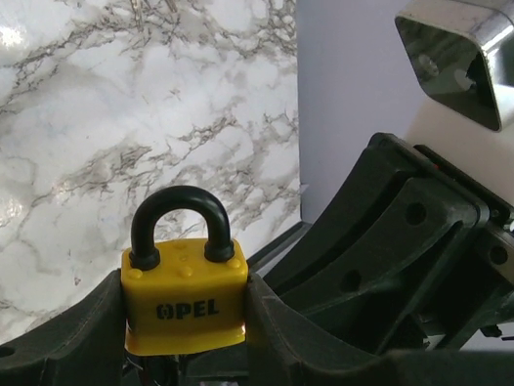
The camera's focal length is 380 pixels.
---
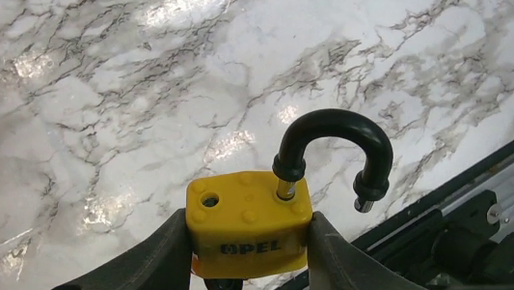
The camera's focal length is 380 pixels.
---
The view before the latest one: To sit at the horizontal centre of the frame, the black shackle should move right.
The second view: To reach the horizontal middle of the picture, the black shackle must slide left.
